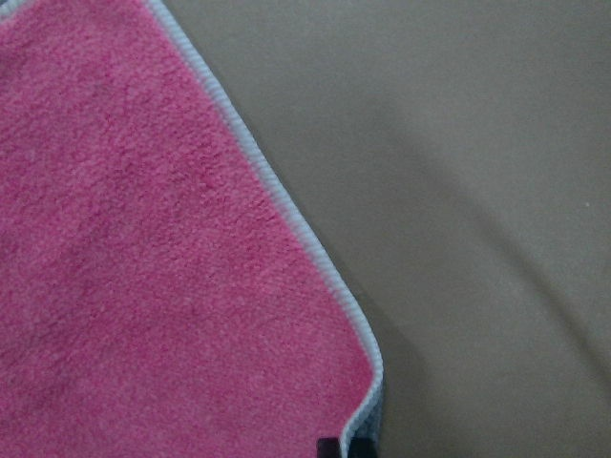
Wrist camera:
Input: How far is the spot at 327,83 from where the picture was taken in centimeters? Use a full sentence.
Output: As far as I can tell, the spot at 327,83 is 16.5 cm from the camera.
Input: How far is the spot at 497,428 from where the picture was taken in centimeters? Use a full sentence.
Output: As far as I can tell, the spot at 497,428 is 16.4 cm from the camera.
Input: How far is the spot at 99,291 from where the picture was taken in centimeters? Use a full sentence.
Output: As far as I can tell, the spot at 99,291 is 16.9 cm from the camera.
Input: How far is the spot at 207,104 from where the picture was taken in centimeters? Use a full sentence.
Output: As far as I can tell, the spot at 207,104 is 16.6 cm from the camera.
